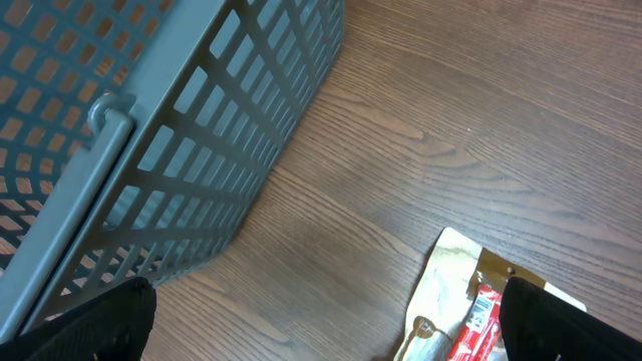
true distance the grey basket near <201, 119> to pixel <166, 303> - 30 centimeters
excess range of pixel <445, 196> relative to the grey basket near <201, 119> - 17 centimeters
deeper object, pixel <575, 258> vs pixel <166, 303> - Pixel <166, 303>
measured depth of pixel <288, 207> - 40 centimeters
